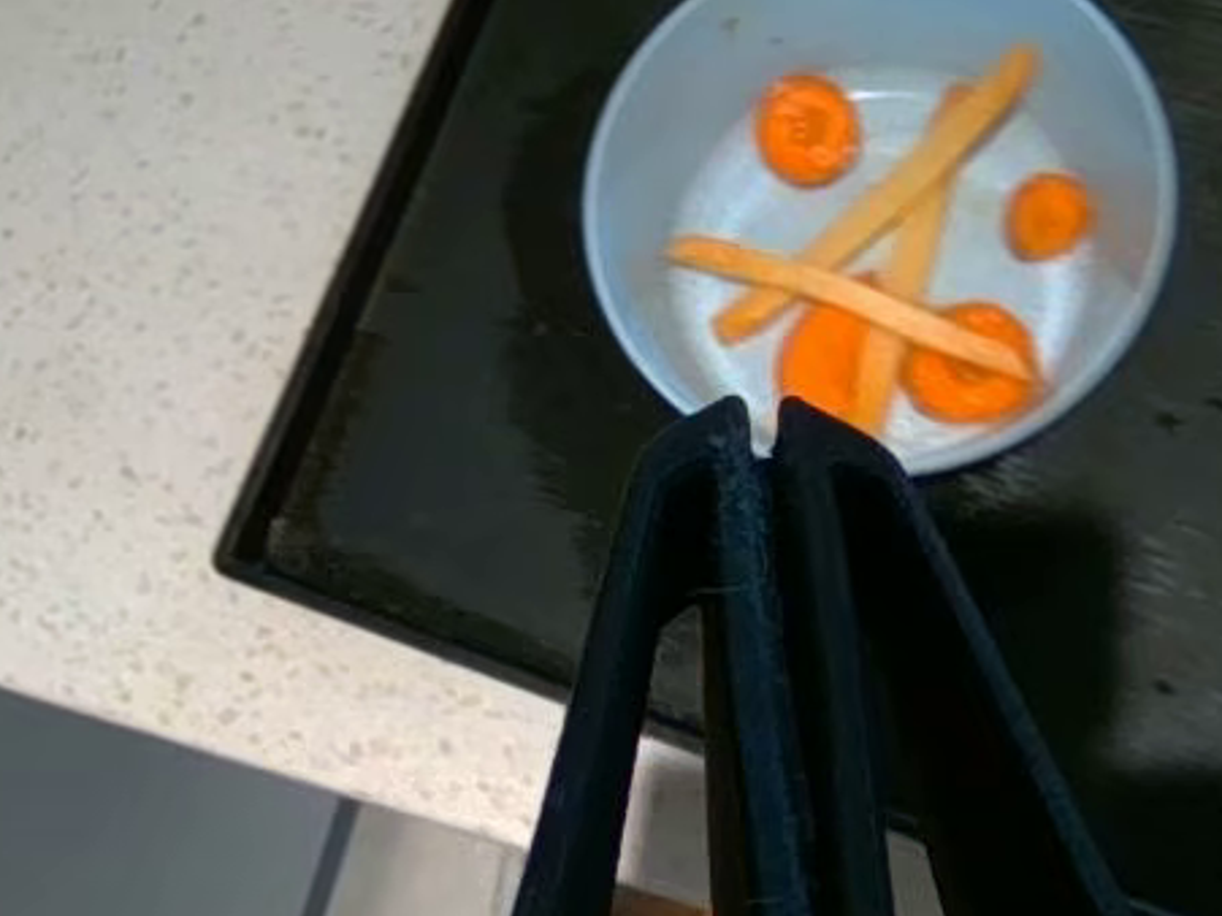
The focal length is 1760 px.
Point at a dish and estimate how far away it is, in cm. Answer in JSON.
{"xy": [881, 12], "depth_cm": 39.2}
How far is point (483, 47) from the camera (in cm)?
43.6
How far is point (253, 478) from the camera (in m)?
0.411
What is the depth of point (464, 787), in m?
0.408
